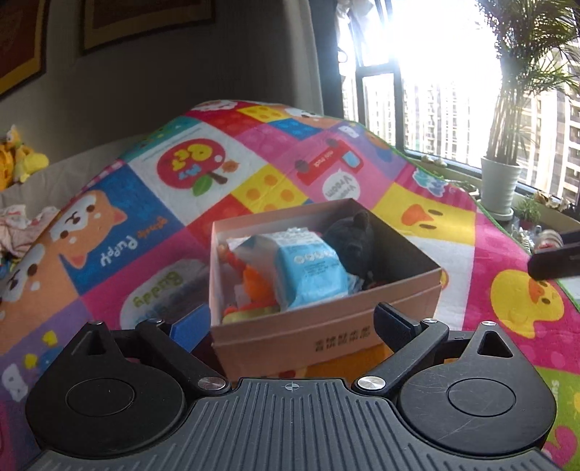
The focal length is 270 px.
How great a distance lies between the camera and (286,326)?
0.613 feet

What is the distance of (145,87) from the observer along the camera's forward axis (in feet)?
3.23

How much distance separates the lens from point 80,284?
0.28 metres

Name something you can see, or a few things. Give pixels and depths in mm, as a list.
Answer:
- pink cardboard box (398,286): 200 mm
- black bear toy (355,242): 266 mm
- potted palm (500,180): 1352 mm
- colourful play mat (152,225): 381 mm
- blue tissue packet (308,268): 222 mm

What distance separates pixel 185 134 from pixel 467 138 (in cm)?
247.7

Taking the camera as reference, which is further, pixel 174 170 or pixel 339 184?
pixel 339 184

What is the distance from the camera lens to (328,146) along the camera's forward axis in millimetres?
543

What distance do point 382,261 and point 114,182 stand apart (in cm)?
45.4

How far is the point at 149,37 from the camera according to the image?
0.89 metres

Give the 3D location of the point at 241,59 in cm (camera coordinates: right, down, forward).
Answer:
(-23.0, -84.4, 105.7)

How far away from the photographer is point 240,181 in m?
0.46

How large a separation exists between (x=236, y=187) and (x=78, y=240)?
0.28 meters

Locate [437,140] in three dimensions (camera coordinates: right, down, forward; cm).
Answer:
(147.3, -99.2, 230.2)

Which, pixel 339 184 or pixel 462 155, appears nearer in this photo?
pixel 339 184

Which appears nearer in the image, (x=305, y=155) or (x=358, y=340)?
(x=358, y=340)

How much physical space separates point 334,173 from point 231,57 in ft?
3.32

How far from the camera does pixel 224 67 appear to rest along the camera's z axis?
108.9 cm

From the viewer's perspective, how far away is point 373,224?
309 millimetres
